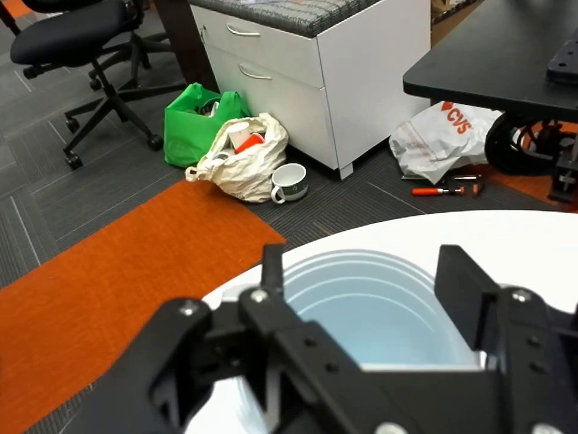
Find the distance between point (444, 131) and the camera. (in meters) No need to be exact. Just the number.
1.4
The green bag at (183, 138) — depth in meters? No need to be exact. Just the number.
1.6
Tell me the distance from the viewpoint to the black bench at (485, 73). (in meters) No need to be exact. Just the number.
0.5
